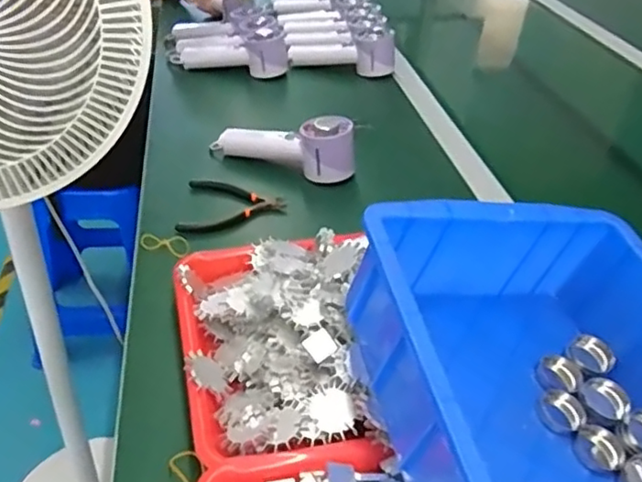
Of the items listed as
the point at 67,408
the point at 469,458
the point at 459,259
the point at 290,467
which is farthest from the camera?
the point at 67,408

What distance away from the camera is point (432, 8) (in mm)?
2228

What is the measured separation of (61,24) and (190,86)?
52.1 cm

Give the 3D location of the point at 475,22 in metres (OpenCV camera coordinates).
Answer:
(0.555, -0.789, 2.355)

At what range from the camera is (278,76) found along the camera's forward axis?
1.044 metres

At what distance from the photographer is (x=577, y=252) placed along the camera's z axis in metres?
0.487

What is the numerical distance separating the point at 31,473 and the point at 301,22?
1.024m

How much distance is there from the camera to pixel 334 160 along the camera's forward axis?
2.491ft

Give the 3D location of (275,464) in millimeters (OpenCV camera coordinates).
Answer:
(-32, 156, 422)

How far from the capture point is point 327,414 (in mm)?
452

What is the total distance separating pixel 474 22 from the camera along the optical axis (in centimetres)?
235.6

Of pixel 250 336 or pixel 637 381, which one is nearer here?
pixel 637 381

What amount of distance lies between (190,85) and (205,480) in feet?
2.582

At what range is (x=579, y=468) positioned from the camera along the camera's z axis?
15.99 inches

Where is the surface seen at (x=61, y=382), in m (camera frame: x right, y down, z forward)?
(-0.398, 0.217, 0.907)

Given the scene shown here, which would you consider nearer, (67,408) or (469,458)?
(469,458)

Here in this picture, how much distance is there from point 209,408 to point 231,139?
0.435 m

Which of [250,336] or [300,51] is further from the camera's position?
[300,51]

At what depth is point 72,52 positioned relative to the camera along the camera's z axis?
0.551m

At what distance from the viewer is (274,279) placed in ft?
1.717

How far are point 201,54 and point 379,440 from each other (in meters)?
0.808

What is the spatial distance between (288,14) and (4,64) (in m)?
0.785

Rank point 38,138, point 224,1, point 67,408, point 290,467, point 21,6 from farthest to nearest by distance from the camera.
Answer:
1. point 224,1
2. point 67,408
3. point 38,138
4. point 21,6
5. point 290,467
